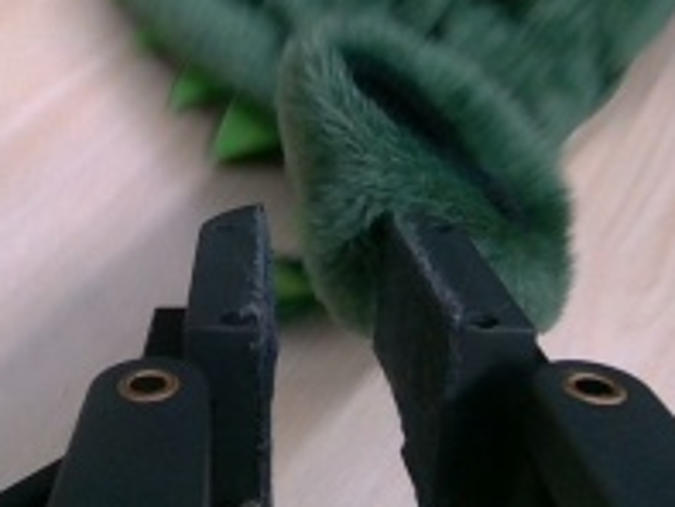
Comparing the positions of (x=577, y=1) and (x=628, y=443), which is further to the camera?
(x=577, y=1)

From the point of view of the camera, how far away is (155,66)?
20.3cm

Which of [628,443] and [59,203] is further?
[59,203]

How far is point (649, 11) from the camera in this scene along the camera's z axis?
0.777 ft

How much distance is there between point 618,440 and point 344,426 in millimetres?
107

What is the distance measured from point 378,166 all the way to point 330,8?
0.321 feet

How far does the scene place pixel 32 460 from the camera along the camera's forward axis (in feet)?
0.47

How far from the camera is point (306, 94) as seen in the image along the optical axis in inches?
4.80

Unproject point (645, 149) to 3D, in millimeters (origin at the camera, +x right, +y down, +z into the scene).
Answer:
(100, -34, 253)

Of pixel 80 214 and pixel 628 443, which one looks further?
pixel 80 214

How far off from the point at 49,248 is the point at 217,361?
104 mm

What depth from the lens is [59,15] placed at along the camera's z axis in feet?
0.66

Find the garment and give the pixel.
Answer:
(426,32)

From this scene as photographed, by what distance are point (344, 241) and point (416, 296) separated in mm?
29

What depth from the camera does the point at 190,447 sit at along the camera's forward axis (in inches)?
2.51

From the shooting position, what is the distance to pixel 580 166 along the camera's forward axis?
239mm

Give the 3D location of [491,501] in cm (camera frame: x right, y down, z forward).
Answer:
(1.6, 2.7, 8.3)

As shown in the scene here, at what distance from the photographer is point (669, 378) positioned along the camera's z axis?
0.21 meters
